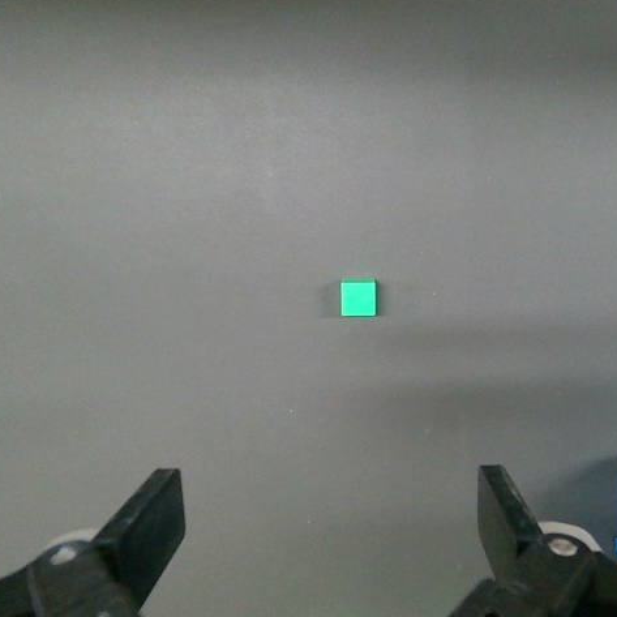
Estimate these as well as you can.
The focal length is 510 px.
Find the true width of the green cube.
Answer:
3.8 centimeters
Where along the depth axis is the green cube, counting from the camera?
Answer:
54.0 centimeters
